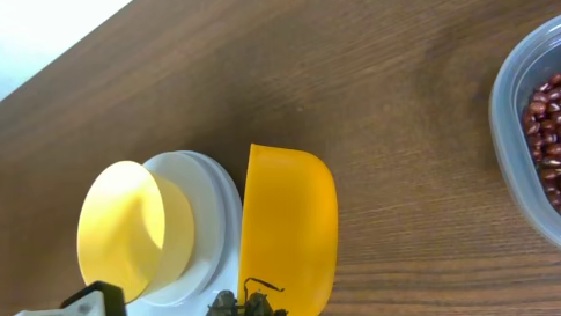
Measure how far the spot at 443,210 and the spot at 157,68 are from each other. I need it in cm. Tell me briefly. Somewhere around 35.2 centimeters.
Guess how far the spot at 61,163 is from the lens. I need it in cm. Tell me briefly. Looks like 52.5 centimeters.
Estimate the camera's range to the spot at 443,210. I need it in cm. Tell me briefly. Depth: 25.9 centimeters.
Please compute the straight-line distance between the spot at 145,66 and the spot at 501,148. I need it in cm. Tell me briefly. 40.7 centimeters or so.
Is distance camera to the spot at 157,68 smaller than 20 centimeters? No
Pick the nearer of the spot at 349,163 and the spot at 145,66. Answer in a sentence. The closer one is the spot at 349,163.
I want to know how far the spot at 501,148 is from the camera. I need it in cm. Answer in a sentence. It's about 18.5 centimeters away.
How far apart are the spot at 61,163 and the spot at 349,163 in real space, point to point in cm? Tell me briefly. About 43.8 centimeters.
